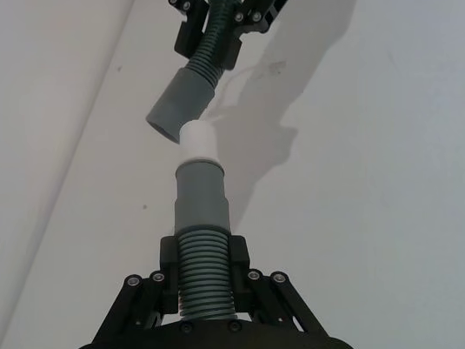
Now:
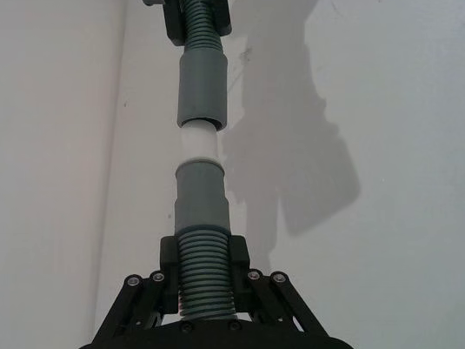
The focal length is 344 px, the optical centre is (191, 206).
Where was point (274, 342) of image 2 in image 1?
on the gripper
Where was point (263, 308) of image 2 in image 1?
on the gripper
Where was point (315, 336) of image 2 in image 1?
on the gripper
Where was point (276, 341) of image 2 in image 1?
on the gripper
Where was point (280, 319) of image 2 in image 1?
on the gripper
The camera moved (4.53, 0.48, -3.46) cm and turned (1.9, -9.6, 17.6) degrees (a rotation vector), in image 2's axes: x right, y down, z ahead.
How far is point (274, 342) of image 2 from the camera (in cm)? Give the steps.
In image 1: it moves with the camera, so can't triangulate
Depth by eye ≈ 11.3 cm
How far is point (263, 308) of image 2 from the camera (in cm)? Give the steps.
In image 1: it moves with the camera, so can't triangulate
Depth by eye ≈ 13.8 cm
